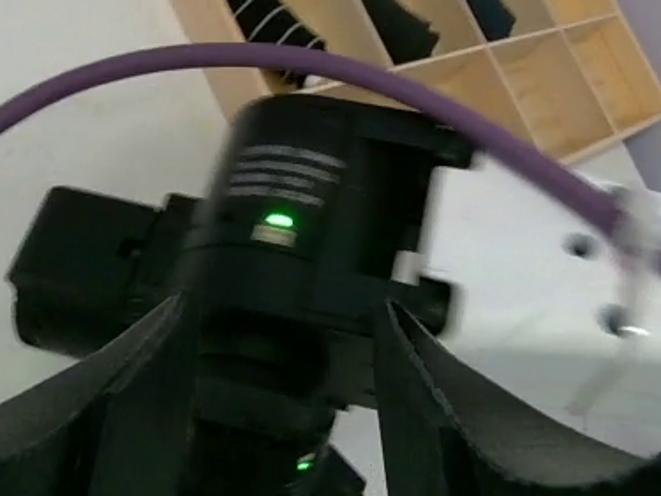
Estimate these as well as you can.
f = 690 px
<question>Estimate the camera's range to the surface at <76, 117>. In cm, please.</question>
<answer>Roughly 40.6 cm from the viewpoint.</answer>
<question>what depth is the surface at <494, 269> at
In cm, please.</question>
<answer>Around 16.1 cm.</answer>
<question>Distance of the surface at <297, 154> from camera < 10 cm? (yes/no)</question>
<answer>no</answer>
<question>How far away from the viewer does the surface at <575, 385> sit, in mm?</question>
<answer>Around 168 mm.</answer>
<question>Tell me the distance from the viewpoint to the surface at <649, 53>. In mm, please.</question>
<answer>Approximately 696 mm.</answer>
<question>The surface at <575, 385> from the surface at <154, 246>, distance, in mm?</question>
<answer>Looks like 134 mm.</answer>
